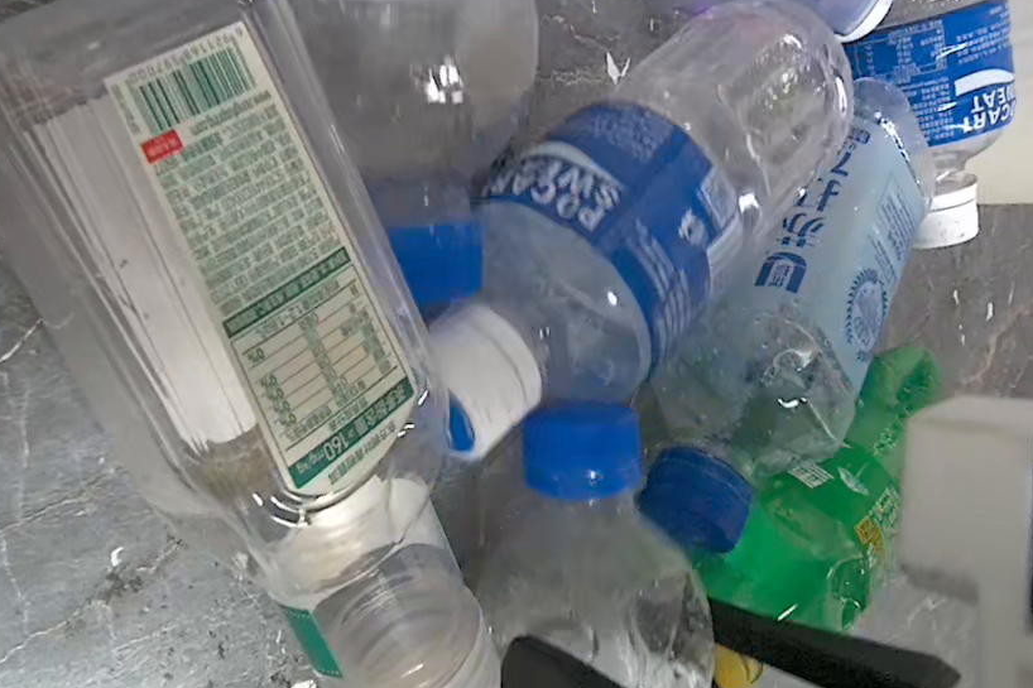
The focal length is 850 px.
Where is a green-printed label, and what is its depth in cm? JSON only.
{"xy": [210, 116], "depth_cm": 13.9}
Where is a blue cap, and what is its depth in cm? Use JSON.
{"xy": [580, 437], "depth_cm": 21.4}
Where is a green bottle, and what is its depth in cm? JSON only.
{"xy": [807, 563], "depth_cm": 27.2}
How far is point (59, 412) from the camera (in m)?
0.180
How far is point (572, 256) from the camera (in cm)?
20.2
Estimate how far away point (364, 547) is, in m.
0.166
